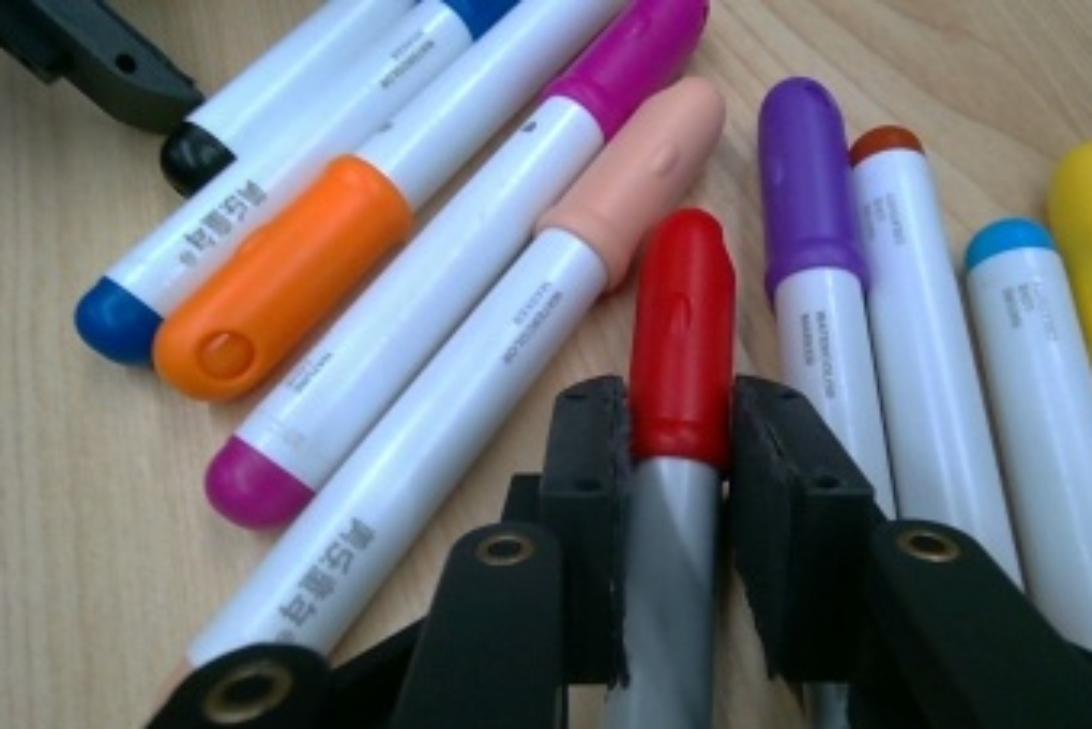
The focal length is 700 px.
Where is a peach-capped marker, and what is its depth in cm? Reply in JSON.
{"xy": [582, 274], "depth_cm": 11.6}
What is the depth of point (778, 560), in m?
0.072
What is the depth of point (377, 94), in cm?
13.0
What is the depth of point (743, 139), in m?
0.145
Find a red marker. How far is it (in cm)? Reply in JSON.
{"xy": [682, 322], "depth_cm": 9.2}
